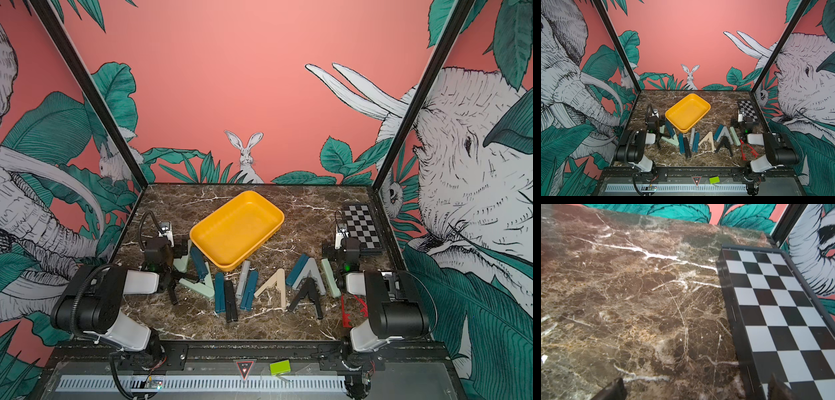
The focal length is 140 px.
<question>How distant is the chequered board at [790, 315] from the gripper fingertips?
Options: 15.0 centimetres | 2.7 centimetres | 8.5 centimetres | 4.8 centimetres</question>
<answer>15.0 centimetres</answer>
